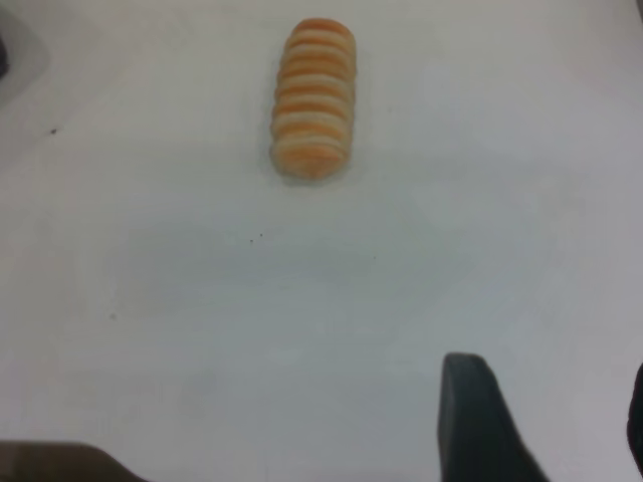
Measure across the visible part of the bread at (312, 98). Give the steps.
True size ≈ 6.2 cm
Endpoints: (275, 96), (353, 101)
Size in pixels = √((353 − 275)² + (101 − 96)²) = 78 px
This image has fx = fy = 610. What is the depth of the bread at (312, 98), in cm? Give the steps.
Depth = focal length × true size ÷ size in pixels = 610 × 6.2 ÷ 78 = 48.5 cm
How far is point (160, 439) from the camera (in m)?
0.406
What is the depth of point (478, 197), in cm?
48.6
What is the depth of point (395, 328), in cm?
43.9
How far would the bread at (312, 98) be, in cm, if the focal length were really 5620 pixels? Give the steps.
Depth = focal length × true size ÷ size in pixels = 5620 × 6.2 ÷ 78 = 446.7 cm
